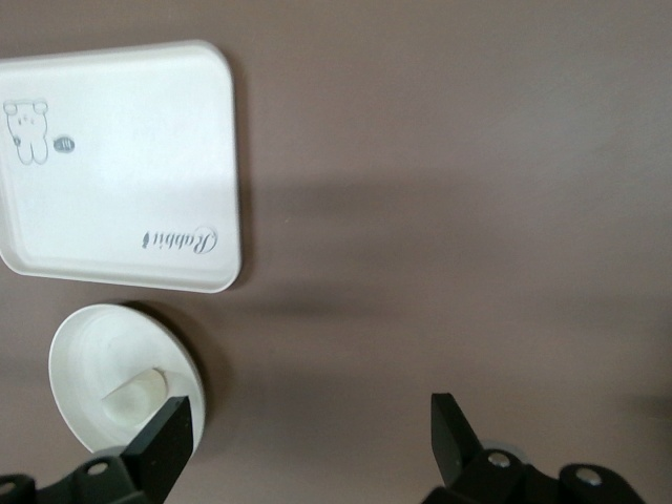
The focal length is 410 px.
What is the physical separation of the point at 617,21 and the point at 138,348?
0.51 meters

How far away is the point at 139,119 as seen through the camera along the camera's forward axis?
37.7 centimetres

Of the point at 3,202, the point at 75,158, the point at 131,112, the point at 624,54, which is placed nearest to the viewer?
the point at 624,54

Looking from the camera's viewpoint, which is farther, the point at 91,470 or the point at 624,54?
the point at 624,54

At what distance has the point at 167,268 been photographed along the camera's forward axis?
0.41 meters

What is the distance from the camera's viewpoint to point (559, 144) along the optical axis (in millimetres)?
291

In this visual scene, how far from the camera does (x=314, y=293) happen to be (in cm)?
37.0

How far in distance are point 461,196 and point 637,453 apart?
9.71 inches

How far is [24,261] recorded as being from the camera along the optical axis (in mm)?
461

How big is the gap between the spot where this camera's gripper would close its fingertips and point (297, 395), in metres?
0.25

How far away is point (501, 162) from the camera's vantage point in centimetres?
30.4

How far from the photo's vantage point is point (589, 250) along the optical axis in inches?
11.79

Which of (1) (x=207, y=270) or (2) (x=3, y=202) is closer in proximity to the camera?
(1) (x=207, y=270)

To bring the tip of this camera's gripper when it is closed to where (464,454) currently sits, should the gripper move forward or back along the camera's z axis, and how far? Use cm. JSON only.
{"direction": "back", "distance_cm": 5.1}

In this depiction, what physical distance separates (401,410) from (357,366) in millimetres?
56

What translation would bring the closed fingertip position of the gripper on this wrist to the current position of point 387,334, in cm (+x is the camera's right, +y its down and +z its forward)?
(5.4, 1.1, 19.4)

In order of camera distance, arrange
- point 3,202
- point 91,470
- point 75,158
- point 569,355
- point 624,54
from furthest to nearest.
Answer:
point 3,202, point 75,158, point 569,355, point 624,54, point 91,470

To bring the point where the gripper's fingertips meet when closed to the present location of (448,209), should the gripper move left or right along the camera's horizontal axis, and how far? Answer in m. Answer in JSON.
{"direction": "right", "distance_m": 0.098}

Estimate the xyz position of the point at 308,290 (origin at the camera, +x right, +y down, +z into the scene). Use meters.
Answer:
(-0.028, 0.033, 0.371)

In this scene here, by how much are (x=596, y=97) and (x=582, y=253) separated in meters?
0.11

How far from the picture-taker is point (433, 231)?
0.33 m

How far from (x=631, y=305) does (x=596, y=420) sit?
0.10m

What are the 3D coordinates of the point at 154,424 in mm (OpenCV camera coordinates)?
(-58, 54, 126)

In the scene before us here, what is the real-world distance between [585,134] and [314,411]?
32.9cm

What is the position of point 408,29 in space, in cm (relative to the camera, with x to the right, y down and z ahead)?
(5.3, -16.8, 30.3)

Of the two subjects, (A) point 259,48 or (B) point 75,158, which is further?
(B) point 75,158

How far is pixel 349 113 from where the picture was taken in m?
0.33
